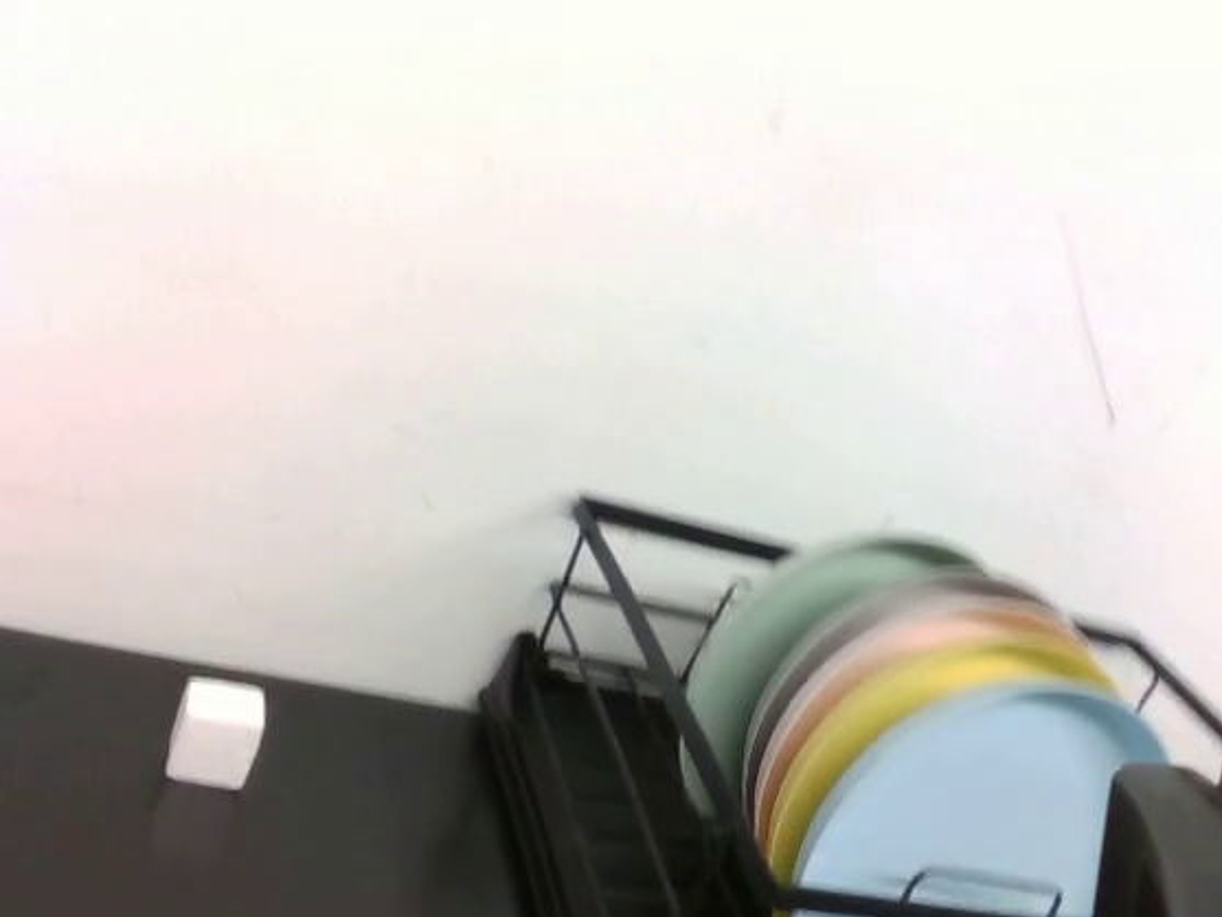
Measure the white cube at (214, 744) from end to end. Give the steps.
Real span ≈ 4.6 cm
Edges: (207, 784), (227, 683)
Apparent span = √((227 - 207)² + (784 - 683)²) = 103 px
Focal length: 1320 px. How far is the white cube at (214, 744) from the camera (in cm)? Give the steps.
Distance = focal length × real span / apparent span = 1320 × 4.6 / 103 = 59.0 cm
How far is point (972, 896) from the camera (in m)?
0.622
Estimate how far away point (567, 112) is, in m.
0.642
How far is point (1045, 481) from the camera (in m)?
0.825
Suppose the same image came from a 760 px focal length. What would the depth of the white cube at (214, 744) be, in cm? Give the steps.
Distance = focal length × real span / apparent span = 760 × 4.6 / 103 = 33.9 cm
